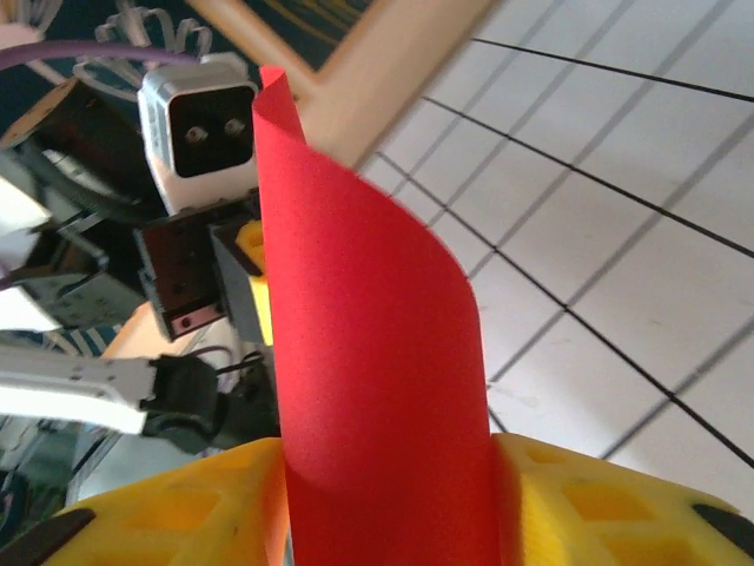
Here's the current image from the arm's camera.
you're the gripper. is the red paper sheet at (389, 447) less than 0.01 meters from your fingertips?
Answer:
No.
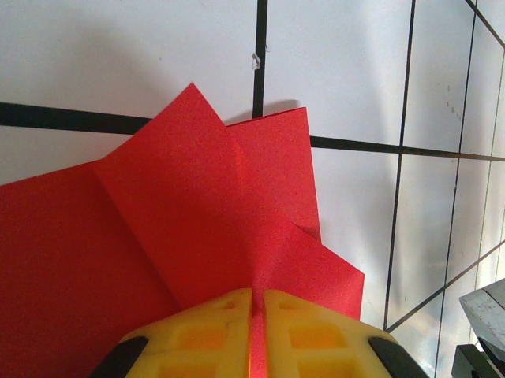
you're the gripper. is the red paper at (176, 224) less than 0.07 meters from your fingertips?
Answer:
Yes.
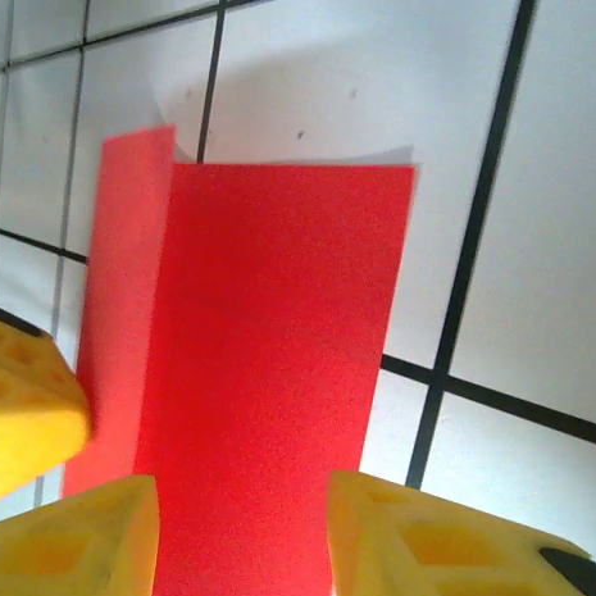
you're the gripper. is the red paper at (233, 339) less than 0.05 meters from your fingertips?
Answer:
No.
